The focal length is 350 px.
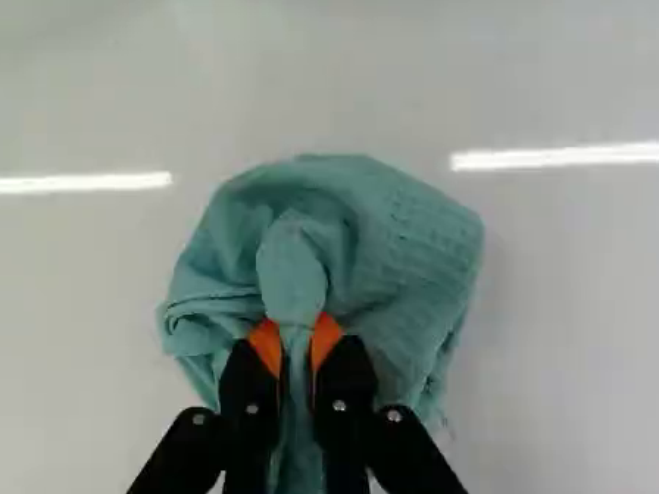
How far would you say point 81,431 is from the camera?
20.2cm

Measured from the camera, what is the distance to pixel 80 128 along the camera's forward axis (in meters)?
0.238

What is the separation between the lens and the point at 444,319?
0.580ft

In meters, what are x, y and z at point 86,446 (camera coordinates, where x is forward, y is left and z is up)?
(0.201, 0.155, -0.127)

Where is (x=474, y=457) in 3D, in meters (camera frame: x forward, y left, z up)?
(0.200, -0.081, -0.119)

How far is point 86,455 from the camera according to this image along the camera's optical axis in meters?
0.200

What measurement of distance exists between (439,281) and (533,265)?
3.00 inches

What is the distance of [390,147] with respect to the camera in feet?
0.765

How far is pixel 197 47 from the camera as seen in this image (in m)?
0.248

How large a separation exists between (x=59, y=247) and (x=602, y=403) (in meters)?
0.349

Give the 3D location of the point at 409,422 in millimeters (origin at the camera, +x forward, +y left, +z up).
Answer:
(121, -27, -60)

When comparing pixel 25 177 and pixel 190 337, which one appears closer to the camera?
pixel 190 337

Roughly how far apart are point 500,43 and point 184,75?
21.2 cm

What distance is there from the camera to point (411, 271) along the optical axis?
0.175 m

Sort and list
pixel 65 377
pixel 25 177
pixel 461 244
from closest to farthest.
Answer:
1. pixel 461 244
2. pixel 65 377
3. pixel 25 177

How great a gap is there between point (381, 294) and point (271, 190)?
7.2 centimetres

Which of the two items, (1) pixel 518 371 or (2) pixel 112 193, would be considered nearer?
(1) pixel 518 371

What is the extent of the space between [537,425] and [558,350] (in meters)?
0.044

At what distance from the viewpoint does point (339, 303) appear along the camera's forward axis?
16.5 centimetres

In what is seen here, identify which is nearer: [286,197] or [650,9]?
[286,197]

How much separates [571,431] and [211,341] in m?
0.204

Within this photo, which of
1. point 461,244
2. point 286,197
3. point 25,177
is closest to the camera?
point 286,197

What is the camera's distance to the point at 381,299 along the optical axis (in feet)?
0.566
